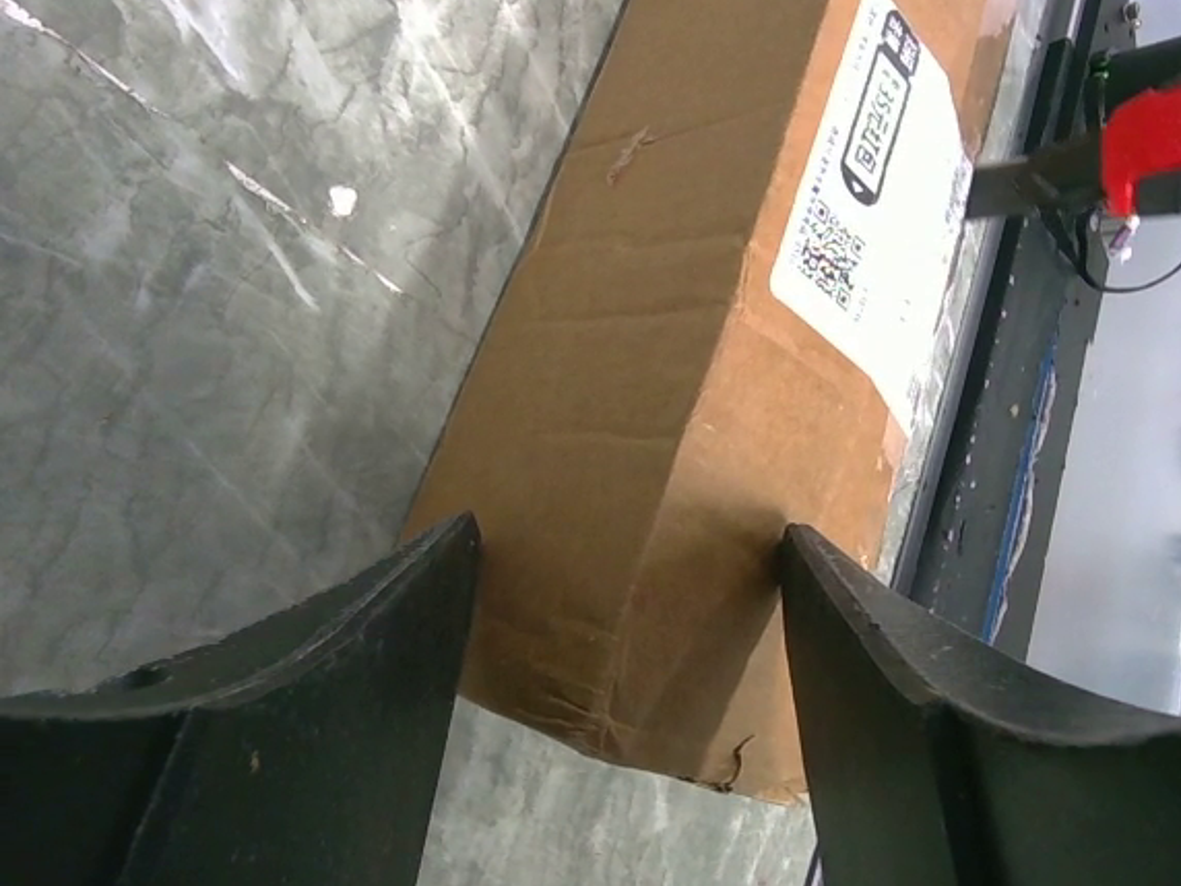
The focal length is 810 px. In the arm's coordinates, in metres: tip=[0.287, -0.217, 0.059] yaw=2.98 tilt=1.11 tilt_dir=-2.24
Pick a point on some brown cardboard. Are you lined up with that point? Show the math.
Brown cardboard: at (649, 418)
Going straight down, the gripper lands at: (625, 541)
Offset right in the image ≈ -0.006 m, ignoring height (the point only appears right of the landing spot because of the viewpoint)
Offset up in the image ≈ 0.021 m
Image right, in the arm's axes = (cos(yaw), sin(yaw)) = (cos(2.98), sin(2.98)) = (-0.987, 0.161)
Image up, in the arm's axes = (-sin(yaw), cos(yaw)) = (-0.161, -0.987)
Move = offset right × image right + offset up × image up = -0.006 × (-0.987, 0.161) + 0.021 × (-0.161, -0.987) = (0.003, -0.022) m
Goal = tip + move = (0.287, -0.217) + (0.003, -0.022) = (0.290, -0.239) m
Distance to move = √(0.003² + (-0.022)²) = 0.022 m
Lined up (within 0.02 m)? 0.022 ≥ 0.02, so no
